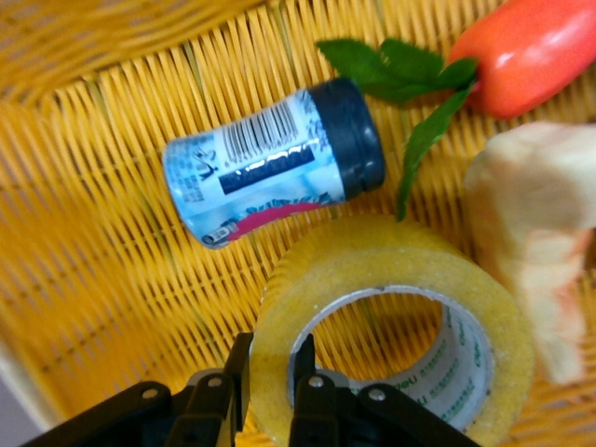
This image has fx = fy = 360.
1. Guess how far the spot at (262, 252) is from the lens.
7.4 inches or so.
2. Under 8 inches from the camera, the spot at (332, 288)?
yep
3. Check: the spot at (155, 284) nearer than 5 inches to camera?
nope
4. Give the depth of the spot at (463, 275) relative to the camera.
The depth is 4.6 inches.
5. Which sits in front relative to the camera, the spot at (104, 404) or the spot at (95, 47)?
Should be the spot at (104, 404).
